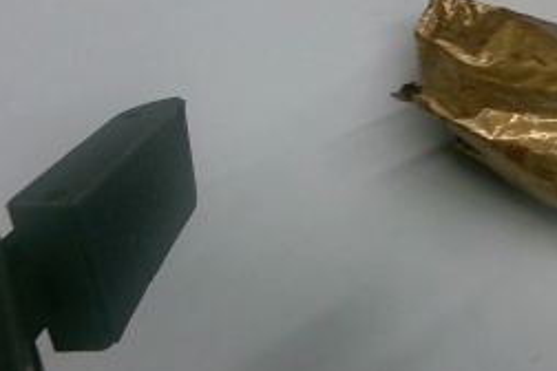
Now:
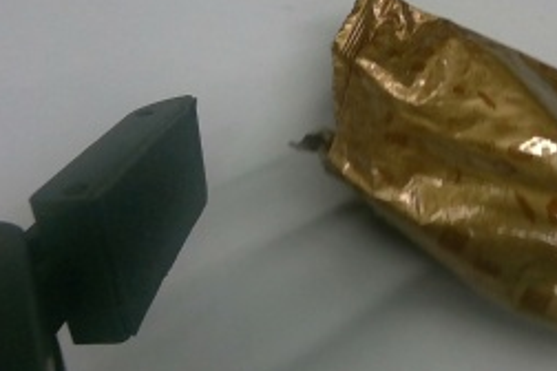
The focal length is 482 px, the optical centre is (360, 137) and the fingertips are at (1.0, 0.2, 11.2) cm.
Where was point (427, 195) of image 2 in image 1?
[494, 121]
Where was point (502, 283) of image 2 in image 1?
out of view
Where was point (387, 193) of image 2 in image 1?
[464, 120]
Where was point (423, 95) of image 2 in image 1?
[488, 61]
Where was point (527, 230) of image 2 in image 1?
out of view
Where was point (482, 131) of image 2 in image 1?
[536, 81]
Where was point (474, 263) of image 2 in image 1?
[534, 172]
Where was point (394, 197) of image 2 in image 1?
[470, 123]
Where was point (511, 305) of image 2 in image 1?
out of view
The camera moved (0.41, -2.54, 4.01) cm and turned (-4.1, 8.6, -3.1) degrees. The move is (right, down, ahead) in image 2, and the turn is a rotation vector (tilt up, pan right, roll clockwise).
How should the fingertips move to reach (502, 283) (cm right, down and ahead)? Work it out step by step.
In image 1: out of view, so can't triangulate
Depth ≈ 12.5 cm
Right of the camera = (x − centre x) × depth / focal length = (502 − 360) × 12.5 / 482 = 3.7 cm
Down from the camera = (y − centre y) × depth / focal length = (283 − 137) × 12.5 / 482 = 3.8 cm
Offset = (right, down, depth) − fingertips = (3.7, 3.8, 12.5) − (1.0, 0.2, 11.2) = (2.7, 3.6, 1.3) cm
Between the fingers? no
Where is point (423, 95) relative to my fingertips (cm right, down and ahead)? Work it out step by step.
In image 1: (488, 61)
Lens distortion: small
Without the rotation = (488, 61) rotated by (4.1, -8.6, 3.1) degrees = (419, 33)
Disparity in y = 33 − 95 = -62 px
Pixels from centre = 33 − 137 = -104 px
Depth = (focal length × move down − pixels from centre × move ahead) / disparity = (482 × (-2.54) − (-104) × 4.01) / (-62) = (-1224.28 − (-417.04)) / (-62) = -807.24 / (-62) = 13.0 cm
Right of the camera = (x − centre x) × depth / focal length = (423 − 360) × 13.0 / 482 = 1.7 cm
Down from the camera = (y − centre y) × depth / focal length = (95 − 137) × 13.0 / 482 = -1.1 cm
Offset = (right, down, depth) − fingertips = (1.7, -1.1, 13.0) − (1.0, 0.2, 11.2) = (0.7, -1.3, 1.8) cm
Between the fingers? no
